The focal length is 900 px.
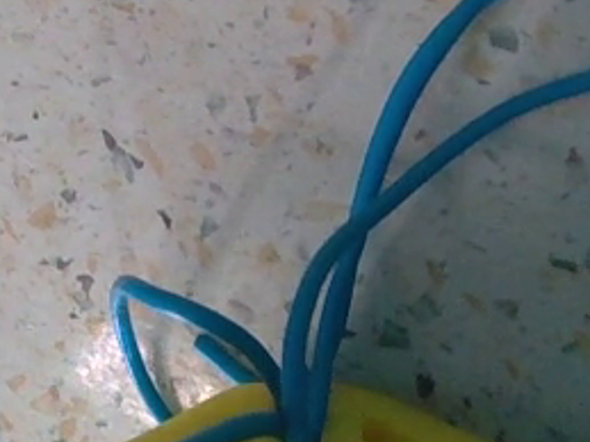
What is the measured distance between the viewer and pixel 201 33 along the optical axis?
9.6cm

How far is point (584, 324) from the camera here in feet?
0.28

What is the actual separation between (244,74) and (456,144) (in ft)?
0.08

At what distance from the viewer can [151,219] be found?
0.10 meters

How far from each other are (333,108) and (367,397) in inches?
1.14

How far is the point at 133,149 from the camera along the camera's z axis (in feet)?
0.34

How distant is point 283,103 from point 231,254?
0.70 inches

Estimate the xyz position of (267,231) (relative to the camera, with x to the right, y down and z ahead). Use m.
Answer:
(-0.003, 0.001, 0.097)

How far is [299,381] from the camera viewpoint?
88 millimetres

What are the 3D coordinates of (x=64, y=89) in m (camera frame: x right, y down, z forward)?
(-0.027, -0.016, 0.105)

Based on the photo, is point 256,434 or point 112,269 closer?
point 256,434

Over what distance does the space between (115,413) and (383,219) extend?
0.137 ft

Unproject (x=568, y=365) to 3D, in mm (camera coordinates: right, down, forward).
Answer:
(26, 13, 86)

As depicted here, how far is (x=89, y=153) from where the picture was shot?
0.344 ft

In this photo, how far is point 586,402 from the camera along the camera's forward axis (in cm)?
8.6

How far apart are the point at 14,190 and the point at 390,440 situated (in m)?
0.06

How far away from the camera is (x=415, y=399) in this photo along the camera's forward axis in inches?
3.67

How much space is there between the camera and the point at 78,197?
10.6 cm

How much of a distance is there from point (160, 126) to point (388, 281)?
1.21 inches
